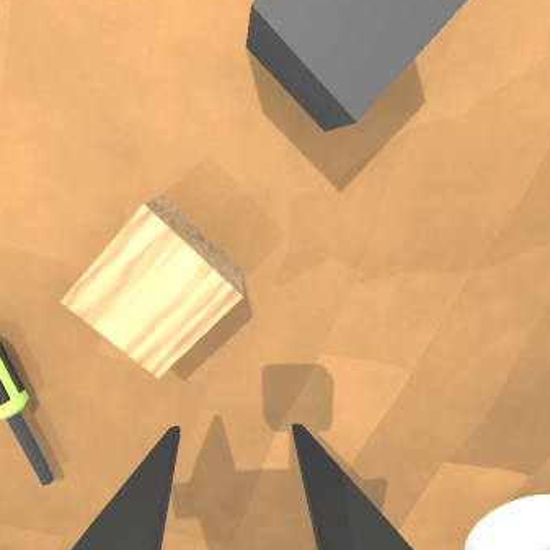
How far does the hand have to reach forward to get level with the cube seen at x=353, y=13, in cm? Roughly 3.4 cm.
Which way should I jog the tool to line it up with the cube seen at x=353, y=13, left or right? Right.
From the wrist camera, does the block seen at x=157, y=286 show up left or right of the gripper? Left.
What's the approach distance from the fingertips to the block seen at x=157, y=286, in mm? Roughly 38 mm.
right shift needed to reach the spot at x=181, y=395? No.
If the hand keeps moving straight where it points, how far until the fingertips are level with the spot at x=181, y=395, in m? Roughly 0.079 m.
